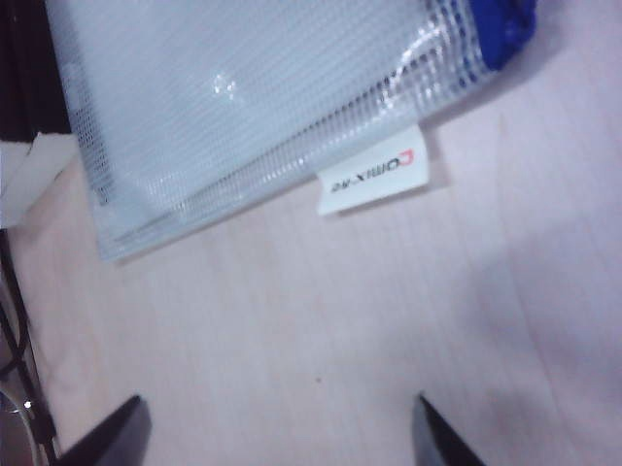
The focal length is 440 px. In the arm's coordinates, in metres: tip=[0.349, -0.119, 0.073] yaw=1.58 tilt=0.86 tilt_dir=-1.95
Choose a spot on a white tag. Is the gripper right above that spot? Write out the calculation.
White tag: at (374, 181)
Going straight down, the gripper lands at: (411, 343)
Error right in the image ≈ -0.017 m
Error up in the image ≈ 0.046 m
Image right, in the arm's axes = (cos(yaw), sin(yaw)) = (cos(1.58), sin(1.58)) = (-0.009, 1.000)
Image up, in the arm's axes = (-sin(yaw), cos(yaw)) = (-1.000, -0.009)
Move = error right · image right + error up · image up = -0.017 · (-0.009, 1.000) + 0.046 · (-1.000, -0.009) = (-0.046, -0.017) m
New position = tip + move = (0.349, -0.119) + (-0.046, -0.017) = (0.303, -0.136) m
Distance to move = √((-0.046)² + (-0.017)²) = 0.049 m
Lined up (within 0.02 m)? 0.049 ≥ 0.02, so no
